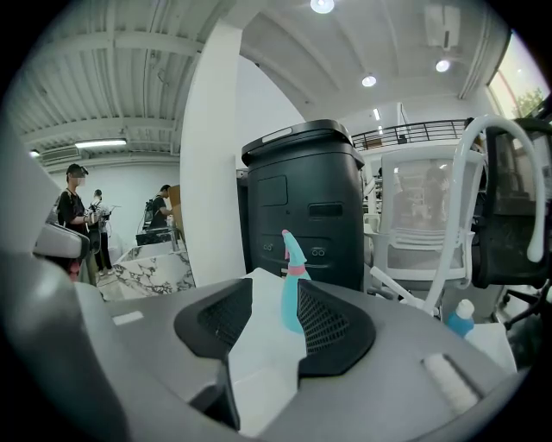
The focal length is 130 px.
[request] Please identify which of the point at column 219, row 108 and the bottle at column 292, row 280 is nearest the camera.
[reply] bottle at column 292, row 280
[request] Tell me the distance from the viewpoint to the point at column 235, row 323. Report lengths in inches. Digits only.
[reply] 2.9
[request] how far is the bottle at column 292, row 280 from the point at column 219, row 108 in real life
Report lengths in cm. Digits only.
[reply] 78.4
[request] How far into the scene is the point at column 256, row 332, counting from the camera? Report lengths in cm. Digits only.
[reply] 20.1
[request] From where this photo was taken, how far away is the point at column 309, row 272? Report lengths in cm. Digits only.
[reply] 49.2
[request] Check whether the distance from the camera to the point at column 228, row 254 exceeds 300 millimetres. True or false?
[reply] true
